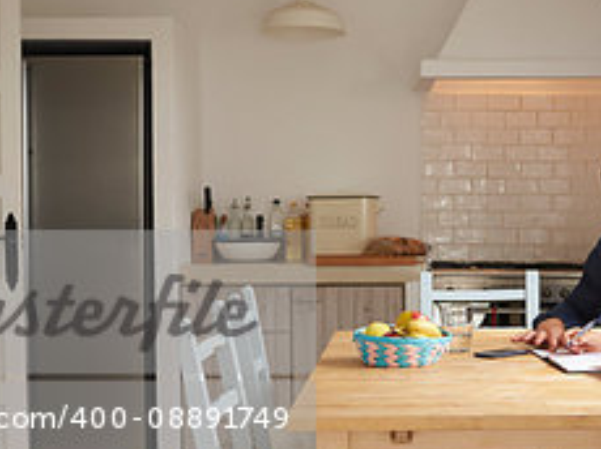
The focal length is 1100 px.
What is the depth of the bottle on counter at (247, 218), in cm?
539.1
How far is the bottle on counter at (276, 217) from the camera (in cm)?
548.0
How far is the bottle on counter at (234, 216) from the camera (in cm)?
537.1
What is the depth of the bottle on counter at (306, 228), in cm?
532.8
